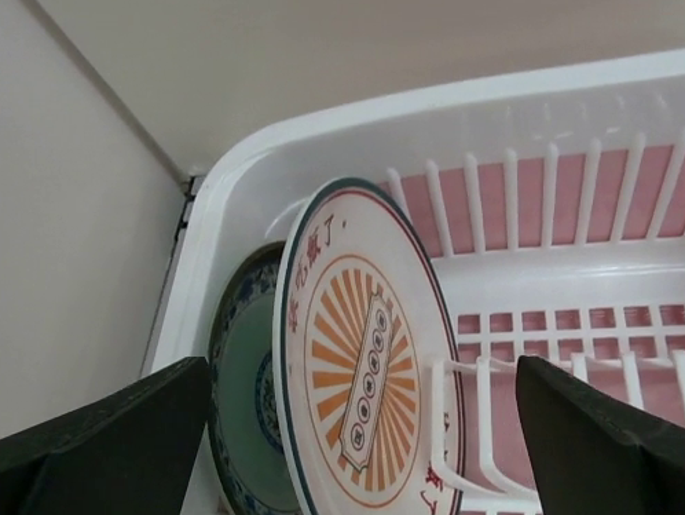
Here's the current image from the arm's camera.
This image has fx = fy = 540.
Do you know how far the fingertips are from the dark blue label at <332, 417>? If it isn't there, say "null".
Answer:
null
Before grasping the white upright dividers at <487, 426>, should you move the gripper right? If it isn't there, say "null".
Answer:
yes
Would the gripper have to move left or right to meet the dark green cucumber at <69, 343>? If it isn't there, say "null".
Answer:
null
